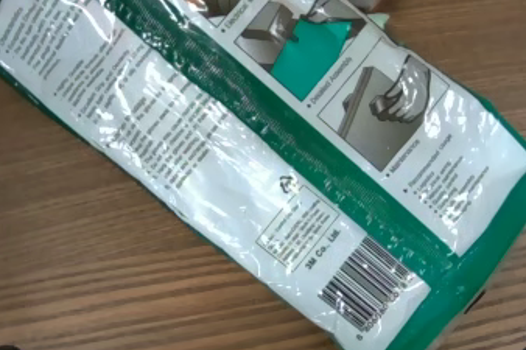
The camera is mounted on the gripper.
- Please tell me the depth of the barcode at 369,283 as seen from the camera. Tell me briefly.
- Looks like 23 cm.
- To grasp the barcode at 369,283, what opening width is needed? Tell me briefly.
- Somewhere near 3 cm.
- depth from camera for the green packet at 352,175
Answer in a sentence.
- It's about 22 cm away.
